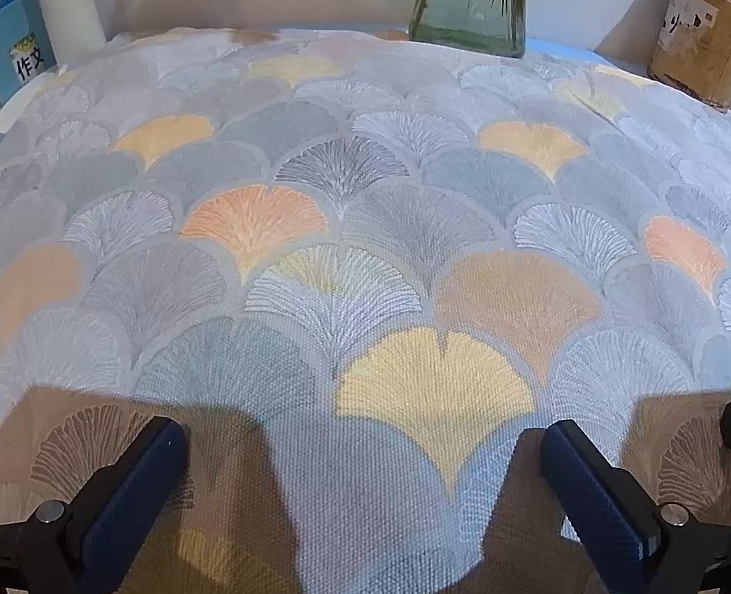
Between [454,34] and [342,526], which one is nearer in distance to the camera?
[342,526]

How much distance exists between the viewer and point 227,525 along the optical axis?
0.303ft

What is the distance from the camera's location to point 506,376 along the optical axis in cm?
12.0

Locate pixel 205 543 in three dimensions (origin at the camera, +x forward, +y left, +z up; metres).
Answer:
(0.089, 0.040, -0.063)

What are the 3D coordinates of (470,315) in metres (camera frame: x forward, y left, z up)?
(0.132, -0.034, -0.006)

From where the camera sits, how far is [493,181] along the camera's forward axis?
0.566 feet

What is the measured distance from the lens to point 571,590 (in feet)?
0.268

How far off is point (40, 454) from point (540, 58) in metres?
0.379

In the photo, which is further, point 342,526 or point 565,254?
point 565,254

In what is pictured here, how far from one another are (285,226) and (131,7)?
1.101 feet

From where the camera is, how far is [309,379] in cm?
11.8

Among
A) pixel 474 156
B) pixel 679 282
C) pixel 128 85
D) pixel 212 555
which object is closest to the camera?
pixel 212 555

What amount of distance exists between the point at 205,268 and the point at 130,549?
0.097m

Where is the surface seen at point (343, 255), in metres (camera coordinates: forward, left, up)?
(0.146, 0.008, 0.014)

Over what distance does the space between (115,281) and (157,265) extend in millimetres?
18

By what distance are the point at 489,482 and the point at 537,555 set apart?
2.5 cm

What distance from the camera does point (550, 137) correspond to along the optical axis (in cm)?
19.7

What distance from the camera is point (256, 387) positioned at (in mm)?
116

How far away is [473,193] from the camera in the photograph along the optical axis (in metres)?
0.167

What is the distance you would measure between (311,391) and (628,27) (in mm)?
442

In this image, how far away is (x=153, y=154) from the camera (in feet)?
0.597

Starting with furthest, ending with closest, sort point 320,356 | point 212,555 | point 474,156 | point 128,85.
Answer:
point 128,85
point 474,156
point 320,356
point 212,555

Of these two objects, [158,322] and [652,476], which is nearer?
[652,476]
